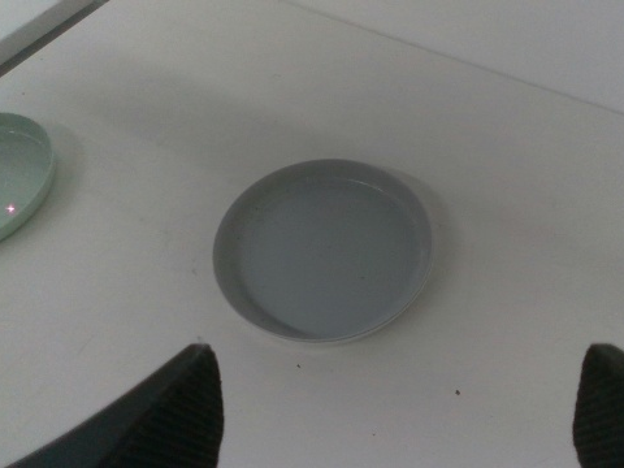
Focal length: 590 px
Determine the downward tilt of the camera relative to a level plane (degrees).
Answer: 54 degrees
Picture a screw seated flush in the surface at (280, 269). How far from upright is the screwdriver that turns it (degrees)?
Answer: 2 degrees
